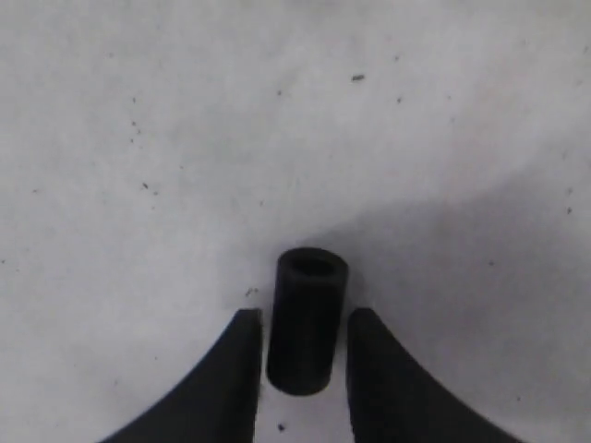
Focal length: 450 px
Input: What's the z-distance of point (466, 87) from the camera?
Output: I'd say 95 mm.
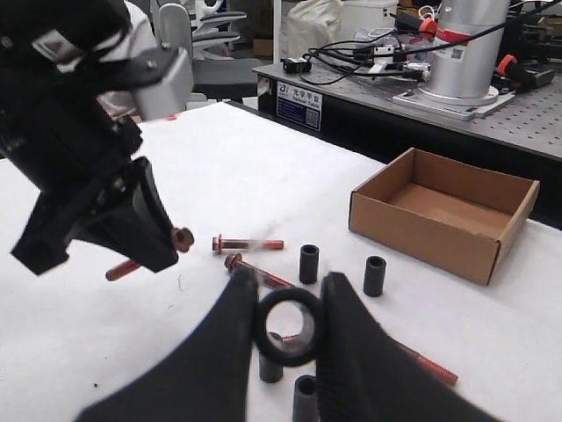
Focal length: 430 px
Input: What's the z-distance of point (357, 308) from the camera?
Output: I'd say 98 mm.
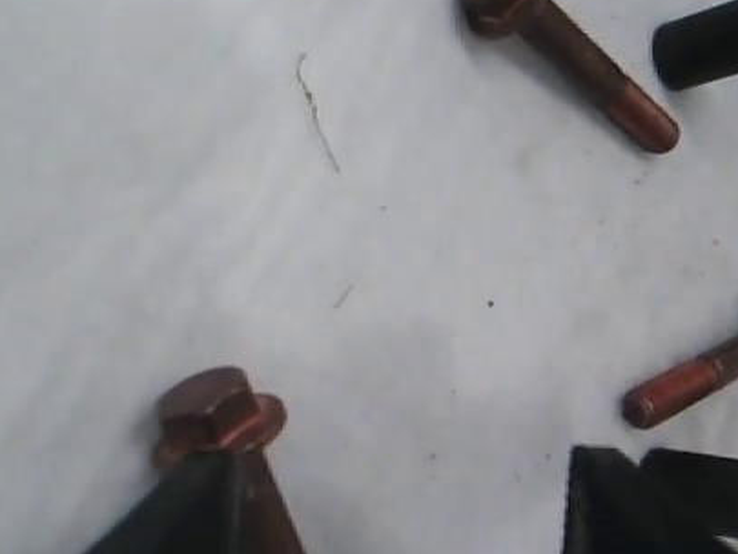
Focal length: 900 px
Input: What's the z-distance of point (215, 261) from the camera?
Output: I'd say 148 mm.
